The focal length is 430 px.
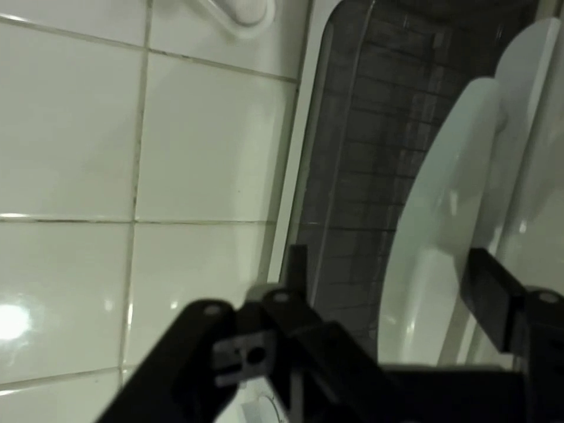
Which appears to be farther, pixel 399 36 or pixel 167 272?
pixel 167 272

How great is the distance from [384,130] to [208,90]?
128 mm

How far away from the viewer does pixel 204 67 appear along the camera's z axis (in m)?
0.298

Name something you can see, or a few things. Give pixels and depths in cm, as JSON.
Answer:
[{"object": "handle", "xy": [432, 235], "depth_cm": 14.8}]

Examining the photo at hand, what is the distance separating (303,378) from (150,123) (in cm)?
23.2

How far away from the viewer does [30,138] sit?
0.264m

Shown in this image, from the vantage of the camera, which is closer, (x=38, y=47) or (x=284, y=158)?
(x=38, y=47)

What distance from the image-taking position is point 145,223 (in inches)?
12.15

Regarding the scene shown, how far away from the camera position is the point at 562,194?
0.175 m

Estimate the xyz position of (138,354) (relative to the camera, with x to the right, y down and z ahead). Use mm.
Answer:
(-107, 108, 333)

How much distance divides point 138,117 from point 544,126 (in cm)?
23.4

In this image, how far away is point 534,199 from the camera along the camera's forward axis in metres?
0.168

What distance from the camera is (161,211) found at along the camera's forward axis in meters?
0.311

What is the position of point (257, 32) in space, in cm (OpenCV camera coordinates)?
(-1.7, -12.6, 30.5)

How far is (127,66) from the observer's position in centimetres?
27.7

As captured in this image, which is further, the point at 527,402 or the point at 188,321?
the point at 188,321

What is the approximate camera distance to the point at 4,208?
26.8cm

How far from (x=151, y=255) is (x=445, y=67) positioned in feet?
0.841
